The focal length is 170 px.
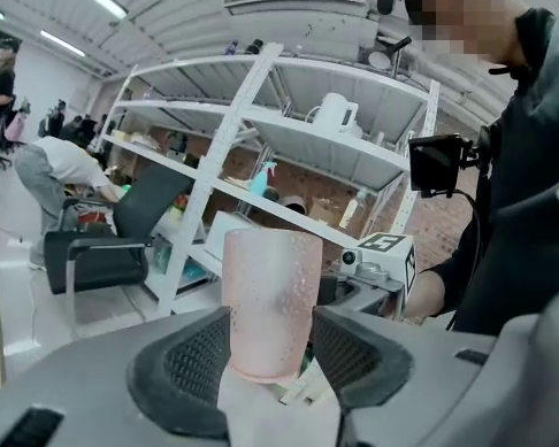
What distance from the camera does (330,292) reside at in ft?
0.66

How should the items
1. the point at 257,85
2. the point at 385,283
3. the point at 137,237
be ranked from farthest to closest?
1. the point at 257,85
2. the point at 137,237
3. the point at 385,283

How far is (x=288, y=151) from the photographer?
53.84 inches

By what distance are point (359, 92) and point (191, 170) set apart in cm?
120.1

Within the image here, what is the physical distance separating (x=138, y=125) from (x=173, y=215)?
2.21 m

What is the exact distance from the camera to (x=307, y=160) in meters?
1.39

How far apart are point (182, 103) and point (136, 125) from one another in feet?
6.59

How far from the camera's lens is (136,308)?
38.65 inches

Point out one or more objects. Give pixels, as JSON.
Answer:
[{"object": "cup", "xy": [270, 303]}]

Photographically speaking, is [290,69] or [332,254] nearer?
[290,69]

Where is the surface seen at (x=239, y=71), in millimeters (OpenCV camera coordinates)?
(-311, -1245, 1132)

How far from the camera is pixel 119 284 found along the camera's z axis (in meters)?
0.66

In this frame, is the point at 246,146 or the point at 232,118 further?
the point at 246,146

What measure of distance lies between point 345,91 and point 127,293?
2201mm

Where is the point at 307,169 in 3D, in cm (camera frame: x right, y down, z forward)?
(25.7, -49.0, 153.0)

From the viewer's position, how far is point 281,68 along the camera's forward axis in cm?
97.0

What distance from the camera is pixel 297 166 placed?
1552 mm

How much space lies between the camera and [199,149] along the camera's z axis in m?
1.86
